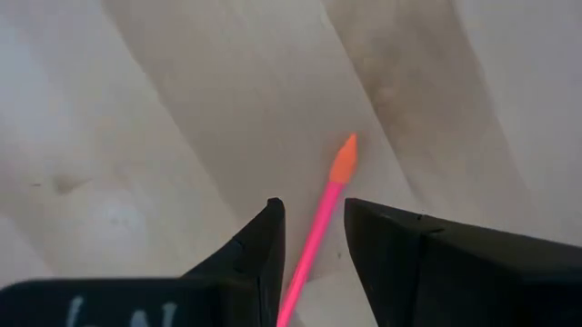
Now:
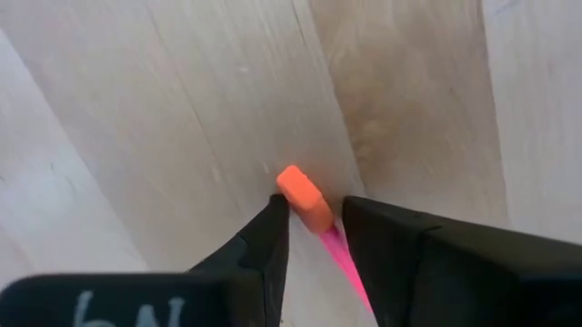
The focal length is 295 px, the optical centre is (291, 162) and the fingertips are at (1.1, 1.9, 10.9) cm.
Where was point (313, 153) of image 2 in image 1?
[351, 123]
